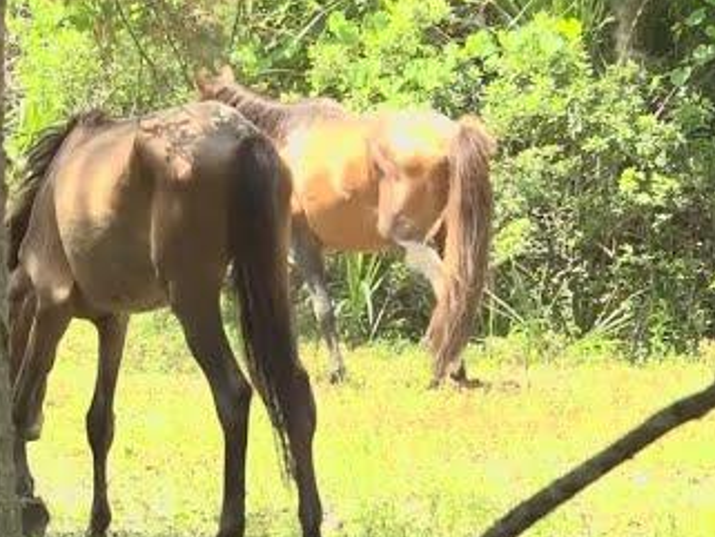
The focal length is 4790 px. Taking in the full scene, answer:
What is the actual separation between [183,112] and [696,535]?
296 cm

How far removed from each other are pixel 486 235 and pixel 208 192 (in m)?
12.7

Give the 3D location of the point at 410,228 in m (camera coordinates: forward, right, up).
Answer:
(35.34, 0.39, 0.30)

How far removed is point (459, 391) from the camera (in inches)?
1267

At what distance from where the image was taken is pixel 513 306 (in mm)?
40577

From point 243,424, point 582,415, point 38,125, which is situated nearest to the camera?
point 243,424

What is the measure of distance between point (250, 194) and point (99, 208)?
1.55 m

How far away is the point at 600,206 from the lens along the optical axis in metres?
39.8

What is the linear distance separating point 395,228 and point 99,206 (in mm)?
14362

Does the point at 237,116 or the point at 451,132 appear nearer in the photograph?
the point at 237,116

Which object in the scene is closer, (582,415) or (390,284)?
(582,415)

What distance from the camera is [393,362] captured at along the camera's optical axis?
3698 centimetres

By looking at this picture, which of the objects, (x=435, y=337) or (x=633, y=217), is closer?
(x=435, y=337)

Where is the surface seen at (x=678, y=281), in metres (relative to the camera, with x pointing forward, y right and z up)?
(39.99, 2.67, -0.11)

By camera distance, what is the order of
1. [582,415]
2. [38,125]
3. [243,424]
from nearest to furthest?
1. [243,424]
2. [582,415]
3. [38,125]

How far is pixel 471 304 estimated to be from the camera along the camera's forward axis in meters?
32.2

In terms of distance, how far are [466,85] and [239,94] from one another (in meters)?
8.34

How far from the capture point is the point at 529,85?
4020 cm

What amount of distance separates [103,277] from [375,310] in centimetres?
2156

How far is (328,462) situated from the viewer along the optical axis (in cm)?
2616

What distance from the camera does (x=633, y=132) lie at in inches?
1543

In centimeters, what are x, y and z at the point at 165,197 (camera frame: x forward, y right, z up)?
(2027, -81, 30)

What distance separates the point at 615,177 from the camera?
39957 mm
